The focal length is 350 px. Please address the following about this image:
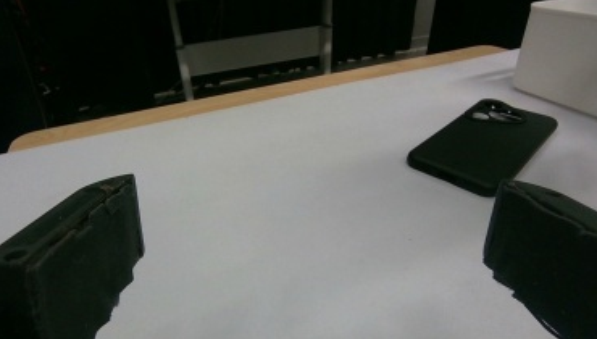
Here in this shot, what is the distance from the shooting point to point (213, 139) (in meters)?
0.348

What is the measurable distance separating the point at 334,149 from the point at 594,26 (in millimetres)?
277

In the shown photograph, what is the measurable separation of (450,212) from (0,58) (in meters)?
1.352

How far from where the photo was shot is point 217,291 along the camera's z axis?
19.7 centimetres

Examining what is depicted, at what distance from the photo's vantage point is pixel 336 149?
32.9cm

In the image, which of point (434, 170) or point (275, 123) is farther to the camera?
point (275, 123)

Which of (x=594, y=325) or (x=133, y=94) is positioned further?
(x=133, y=94)

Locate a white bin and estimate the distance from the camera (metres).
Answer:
(573, 57), 0.376 metres

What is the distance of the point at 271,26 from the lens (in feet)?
6.158

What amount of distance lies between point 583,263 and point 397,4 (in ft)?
8.994

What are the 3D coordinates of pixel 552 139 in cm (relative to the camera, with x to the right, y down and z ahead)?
(23.9, -2.8, 34.2)

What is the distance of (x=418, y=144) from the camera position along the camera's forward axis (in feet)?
1.033

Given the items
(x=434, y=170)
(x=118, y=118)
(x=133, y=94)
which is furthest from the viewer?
(x=133, y=94)

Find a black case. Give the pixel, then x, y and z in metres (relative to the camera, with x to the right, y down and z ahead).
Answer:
(481,142), at (0.161, -0.023, 0.317)

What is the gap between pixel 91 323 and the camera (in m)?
0.065

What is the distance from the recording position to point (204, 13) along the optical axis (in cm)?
170.2

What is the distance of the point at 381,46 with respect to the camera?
257.8 centimetres

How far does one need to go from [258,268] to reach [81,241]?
0.157 meters

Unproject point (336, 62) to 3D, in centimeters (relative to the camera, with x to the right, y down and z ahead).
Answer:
(26.0, -74.7, 246.8)
